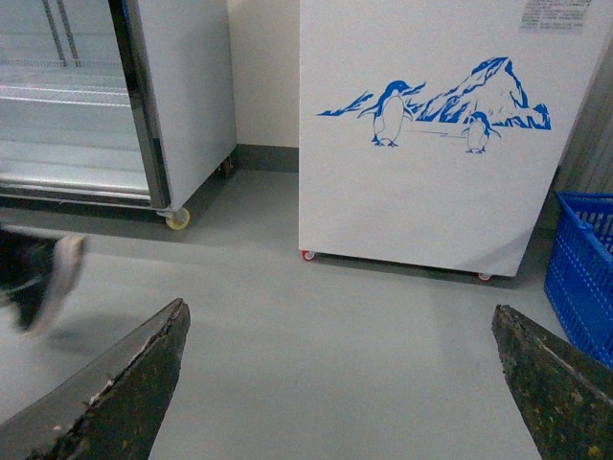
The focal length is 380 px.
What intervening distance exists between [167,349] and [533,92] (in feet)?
2.444

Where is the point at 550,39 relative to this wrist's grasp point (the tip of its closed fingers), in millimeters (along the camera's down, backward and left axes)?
(-333, -501, -380)

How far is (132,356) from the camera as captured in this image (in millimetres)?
75

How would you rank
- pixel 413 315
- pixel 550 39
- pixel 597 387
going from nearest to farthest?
pixel 597 387
pixel 550 39
pixel 413 315

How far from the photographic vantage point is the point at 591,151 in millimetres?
941

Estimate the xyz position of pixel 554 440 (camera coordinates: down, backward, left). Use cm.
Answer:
(4.2, -7.8, -5.1)

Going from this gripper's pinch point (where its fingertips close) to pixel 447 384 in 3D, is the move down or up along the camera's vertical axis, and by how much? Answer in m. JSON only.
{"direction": "down", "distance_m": 0.253}

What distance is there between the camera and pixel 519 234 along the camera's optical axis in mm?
780

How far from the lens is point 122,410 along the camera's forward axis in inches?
2.78

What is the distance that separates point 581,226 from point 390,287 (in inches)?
15.60

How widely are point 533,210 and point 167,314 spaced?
821 mm

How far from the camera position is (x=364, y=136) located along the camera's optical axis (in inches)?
29.42

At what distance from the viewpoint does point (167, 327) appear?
85mm

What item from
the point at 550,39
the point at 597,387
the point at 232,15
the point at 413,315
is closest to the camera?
the point at 597,387

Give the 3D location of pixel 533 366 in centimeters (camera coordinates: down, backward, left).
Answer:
(2.9, -8.3, -5.0)

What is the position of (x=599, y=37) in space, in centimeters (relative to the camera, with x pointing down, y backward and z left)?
(-30.4, -58.4, -45.0)

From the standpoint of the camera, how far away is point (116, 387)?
6.8 centimetres

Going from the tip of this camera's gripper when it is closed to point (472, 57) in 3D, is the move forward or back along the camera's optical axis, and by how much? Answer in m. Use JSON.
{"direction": "forward", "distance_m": 0.538}

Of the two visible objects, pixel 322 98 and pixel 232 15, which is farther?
pixel 232 15

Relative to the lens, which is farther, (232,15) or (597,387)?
(232,15)

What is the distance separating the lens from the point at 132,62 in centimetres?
75.1

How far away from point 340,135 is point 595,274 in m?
0.539

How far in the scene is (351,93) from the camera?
0.712 m

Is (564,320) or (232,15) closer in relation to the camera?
(564,320)

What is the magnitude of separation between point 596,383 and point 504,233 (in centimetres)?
79.9

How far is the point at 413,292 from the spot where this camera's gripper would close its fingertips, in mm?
827

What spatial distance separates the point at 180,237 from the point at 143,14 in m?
0.553
